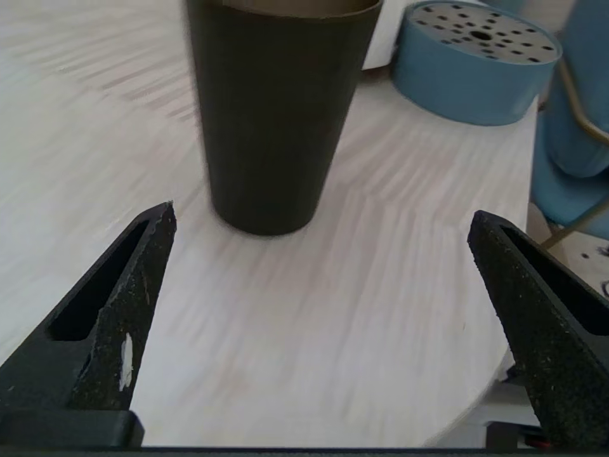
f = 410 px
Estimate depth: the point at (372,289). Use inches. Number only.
8.6
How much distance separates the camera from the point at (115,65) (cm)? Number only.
36.1
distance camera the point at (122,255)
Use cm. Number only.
10.4
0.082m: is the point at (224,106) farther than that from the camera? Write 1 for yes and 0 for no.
1
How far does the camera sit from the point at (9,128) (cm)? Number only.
28.2
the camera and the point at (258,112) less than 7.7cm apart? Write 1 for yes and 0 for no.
0
